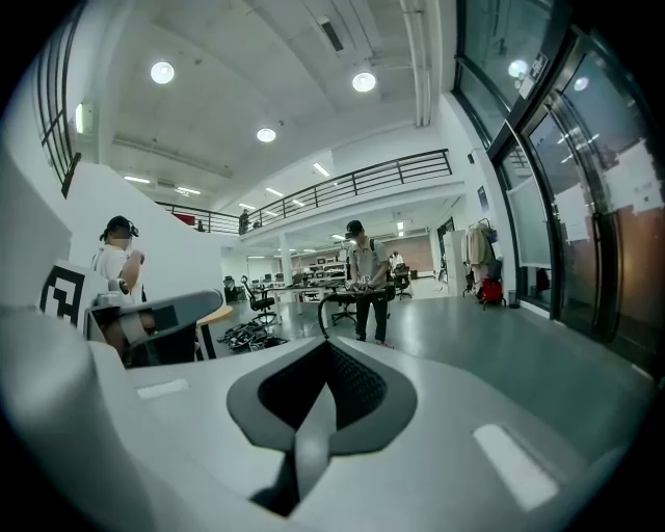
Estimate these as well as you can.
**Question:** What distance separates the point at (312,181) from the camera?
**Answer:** about 7.02 m

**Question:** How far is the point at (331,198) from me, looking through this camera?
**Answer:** about 4.34 m

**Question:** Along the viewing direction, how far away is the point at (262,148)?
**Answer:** about 4.59 m

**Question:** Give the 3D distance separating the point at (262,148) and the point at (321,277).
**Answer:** about 5.00 m

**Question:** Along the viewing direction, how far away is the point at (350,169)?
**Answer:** about 4.07 m

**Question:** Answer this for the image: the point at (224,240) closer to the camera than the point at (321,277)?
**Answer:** no

